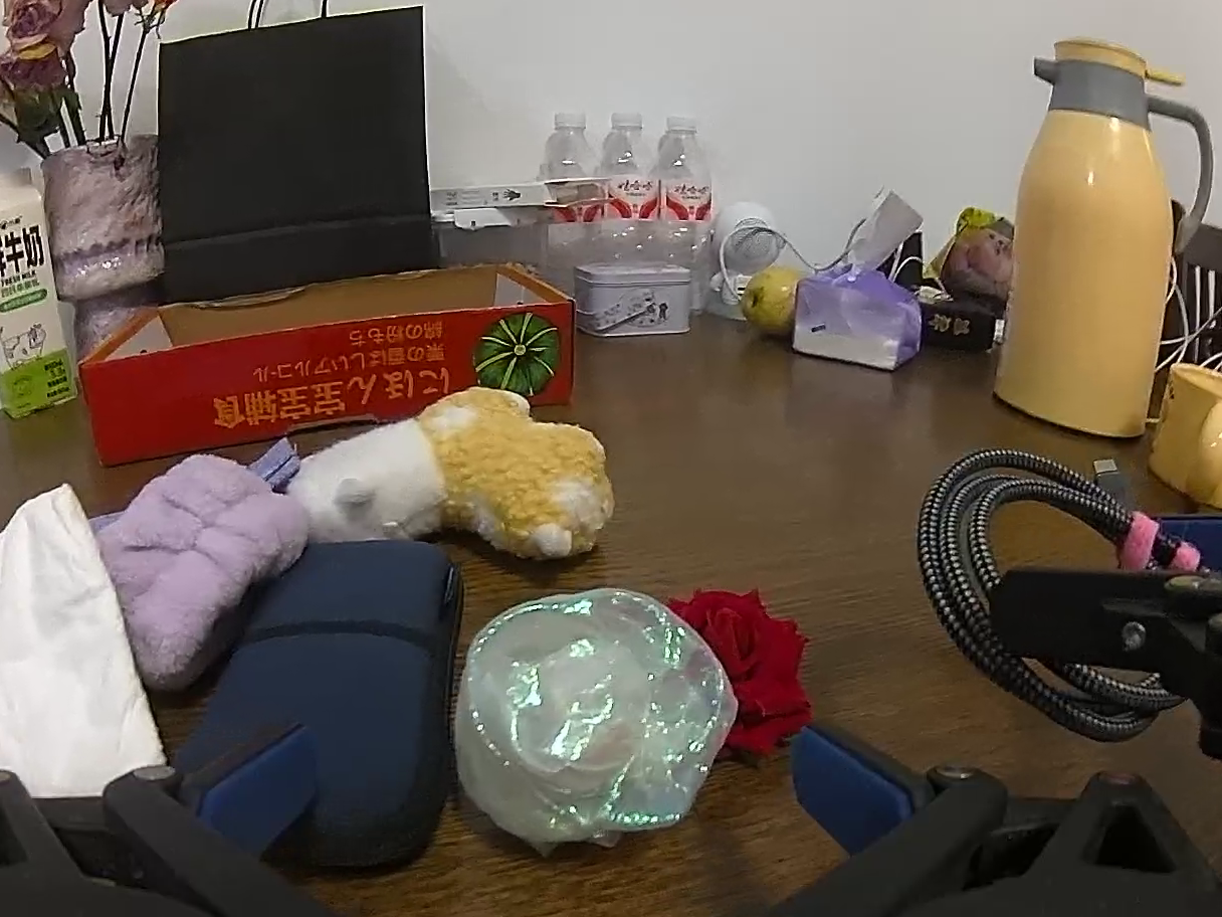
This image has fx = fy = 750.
Operator: Determine the physical width of the iridescent plastic bag at (595, 708).
Robot: 6.2 cm
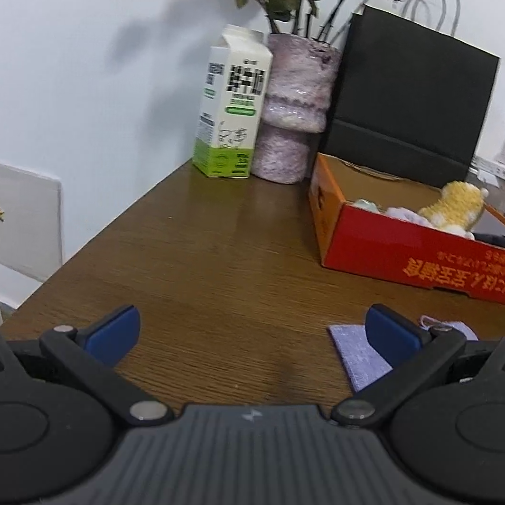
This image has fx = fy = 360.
Operator: Determine the physical width of the milk carton at (240, 58).
Robot: 9.1 cm
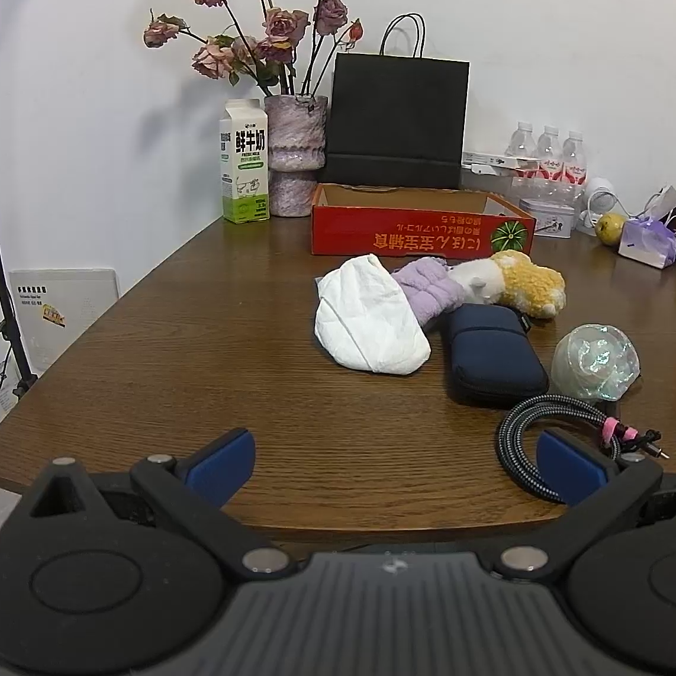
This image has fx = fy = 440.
Operator: Determine the physical width of the white cloth at (367, 324).
Robot: 7.7 cm
